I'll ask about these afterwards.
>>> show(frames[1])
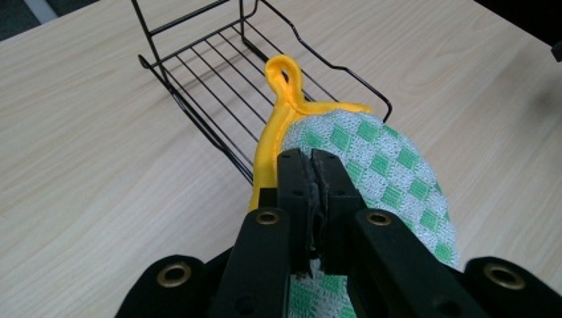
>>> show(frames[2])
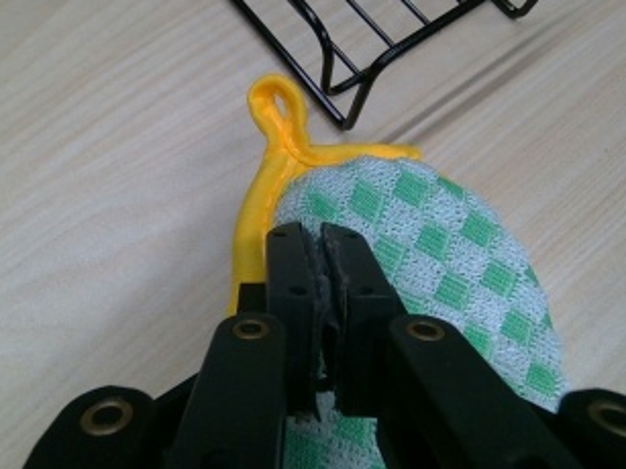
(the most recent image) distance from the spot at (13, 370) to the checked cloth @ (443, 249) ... 148 mm
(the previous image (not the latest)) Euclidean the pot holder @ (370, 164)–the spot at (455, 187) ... 197 mm
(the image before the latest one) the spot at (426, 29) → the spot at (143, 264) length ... 431 mm
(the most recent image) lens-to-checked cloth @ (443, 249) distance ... 139 mm
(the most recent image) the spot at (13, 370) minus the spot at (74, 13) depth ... -44 mm
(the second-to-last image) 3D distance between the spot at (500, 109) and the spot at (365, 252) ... 368 mm
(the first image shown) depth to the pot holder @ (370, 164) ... 138 mm
